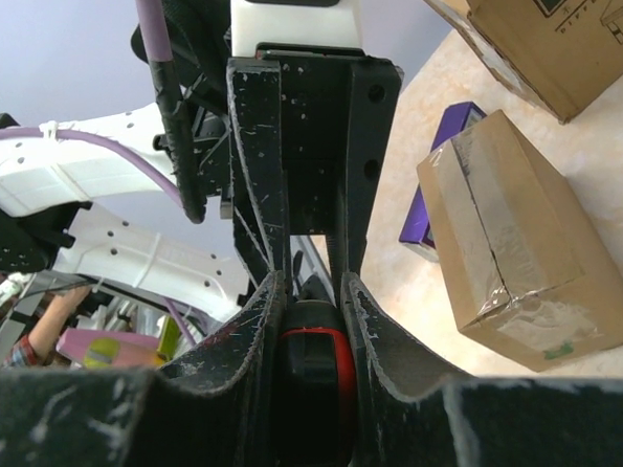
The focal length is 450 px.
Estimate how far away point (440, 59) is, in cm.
71.5
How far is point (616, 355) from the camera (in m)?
0.345
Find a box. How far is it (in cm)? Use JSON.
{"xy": [543, 305], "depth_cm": 29.8}
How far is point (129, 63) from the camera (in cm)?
66.4
